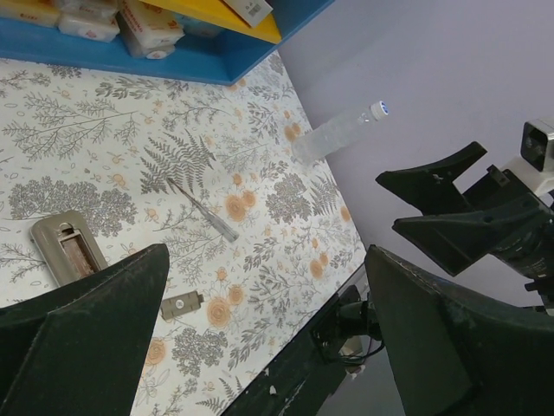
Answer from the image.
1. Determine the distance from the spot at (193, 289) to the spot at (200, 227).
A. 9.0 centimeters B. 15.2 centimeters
A. 9.0 centimeters
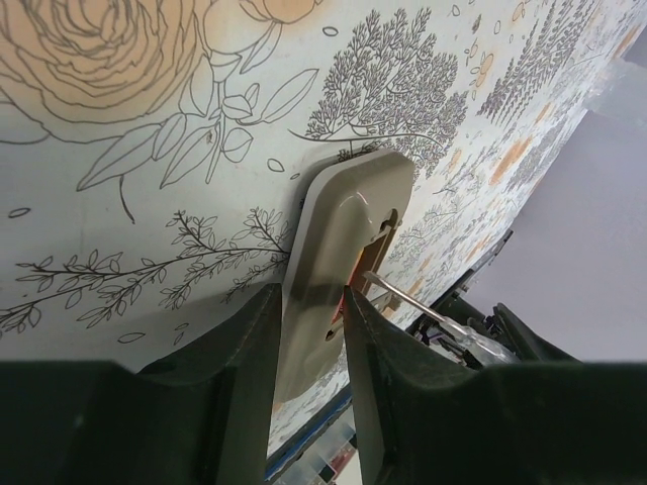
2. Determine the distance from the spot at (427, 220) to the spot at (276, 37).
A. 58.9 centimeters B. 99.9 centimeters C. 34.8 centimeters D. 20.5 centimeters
D. 20.5 centimeters
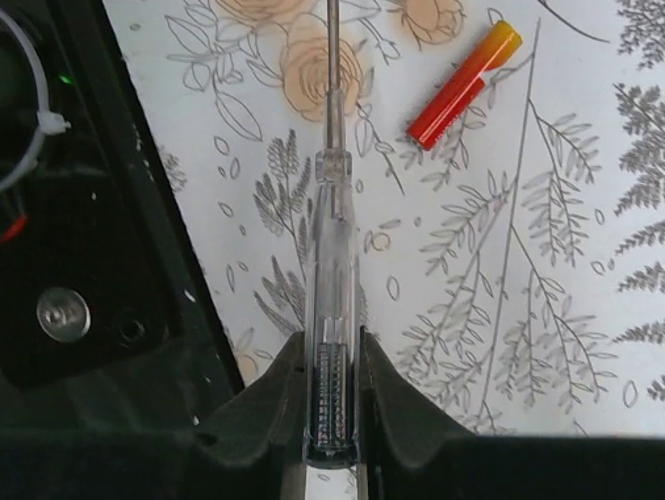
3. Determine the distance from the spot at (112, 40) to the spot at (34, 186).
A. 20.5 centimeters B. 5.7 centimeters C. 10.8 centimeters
B. 5.7 centimeters
